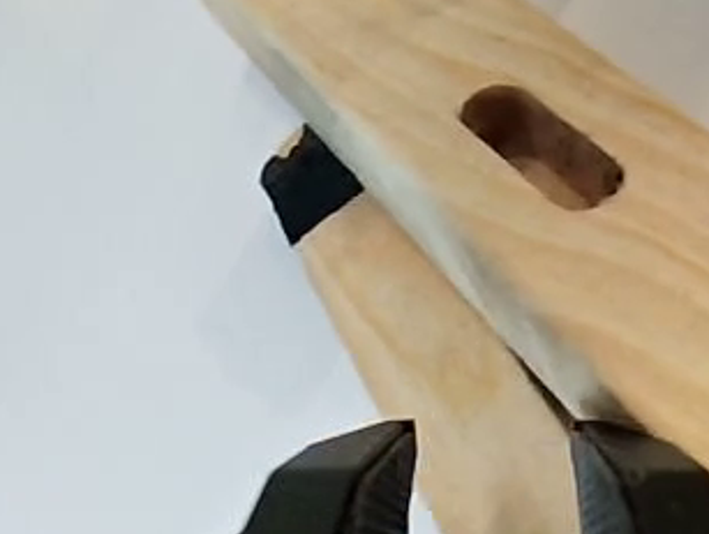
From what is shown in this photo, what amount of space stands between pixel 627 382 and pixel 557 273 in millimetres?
19

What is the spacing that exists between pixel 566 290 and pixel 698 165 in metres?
0.026

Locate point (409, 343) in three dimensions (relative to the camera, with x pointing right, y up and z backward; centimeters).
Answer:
(1.0, -1.3, -12.4)

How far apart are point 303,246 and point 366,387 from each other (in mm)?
37

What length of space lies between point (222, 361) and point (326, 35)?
7.4 cm

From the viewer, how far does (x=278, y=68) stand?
15.6 cm

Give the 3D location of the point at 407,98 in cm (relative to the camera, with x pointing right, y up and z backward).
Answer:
(1.0, 2.8, -12.6)

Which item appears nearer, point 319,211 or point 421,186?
point 421,186

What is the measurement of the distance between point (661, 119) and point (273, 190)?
0.090 metres

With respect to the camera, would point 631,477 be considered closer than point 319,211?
Yes

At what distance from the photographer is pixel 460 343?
11.6 cm

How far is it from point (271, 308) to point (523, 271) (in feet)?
0.270

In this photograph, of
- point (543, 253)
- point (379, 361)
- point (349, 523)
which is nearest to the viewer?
point (349, 523)

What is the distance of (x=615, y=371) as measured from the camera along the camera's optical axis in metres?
0.083

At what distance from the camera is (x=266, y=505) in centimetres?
7.1

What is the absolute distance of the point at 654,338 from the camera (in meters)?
0.084

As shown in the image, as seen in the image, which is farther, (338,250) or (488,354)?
(338,250)

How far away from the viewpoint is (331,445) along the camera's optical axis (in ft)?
0.309

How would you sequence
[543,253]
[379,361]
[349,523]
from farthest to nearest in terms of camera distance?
[379,361] > [543,253] > [349,523]

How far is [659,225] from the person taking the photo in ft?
0.303

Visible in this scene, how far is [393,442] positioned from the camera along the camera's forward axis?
3.47 inches

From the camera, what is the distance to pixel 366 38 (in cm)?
13.8

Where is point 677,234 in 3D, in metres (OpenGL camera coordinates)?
(0.043, 0.005, -0.090)
